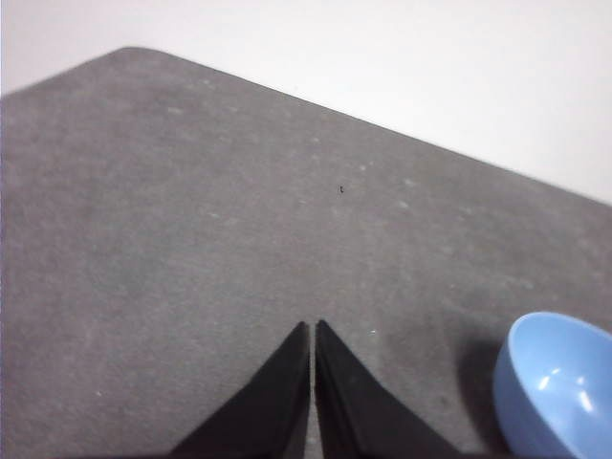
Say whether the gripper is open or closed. The gripper looks closed or nearly closed.
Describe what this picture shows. A light blue bowl, partly out of view, sits on a dark grey surface in front of a pale background, with the dark tips of a gripper in the foreground.
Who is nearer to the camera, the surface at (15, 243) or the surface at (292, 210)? In the depth comparison of the surface at (15, 243) and the surface at (292, 210), the closer one is the surface at (15, 243).
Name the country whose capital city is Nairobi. Kenya
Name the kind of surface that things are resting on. A dark grey, speckled flat surface
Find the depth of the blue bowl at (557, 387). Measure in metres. Seen from the camera, the blue bowl at (557, 387) lies at a depth of 0.302 m.
